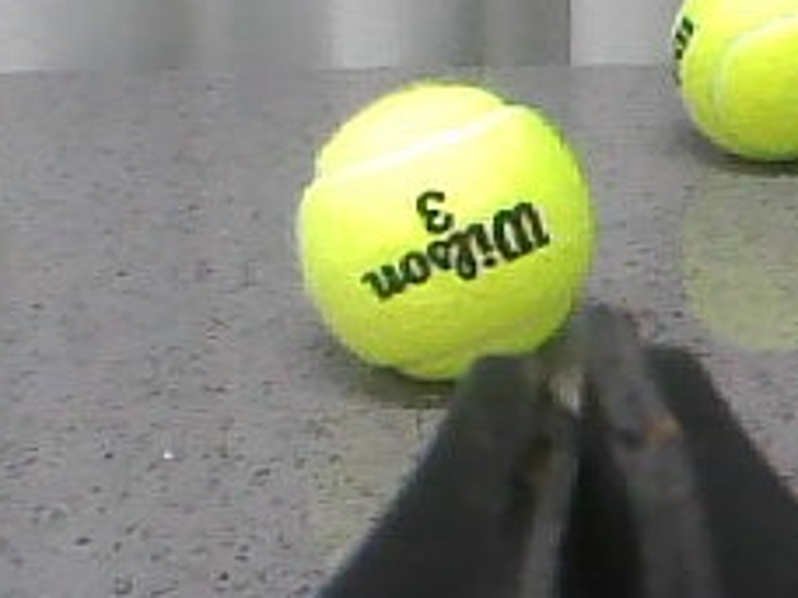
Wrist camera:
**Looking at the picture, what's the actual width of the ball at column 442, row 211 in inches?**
The ball at column 442, row 211 is approximately 2.6 in in width.

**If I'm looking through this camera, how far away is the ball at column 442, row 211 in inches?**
The picture puts the ball at column 442, row 211 at a depth of 14.6 in.

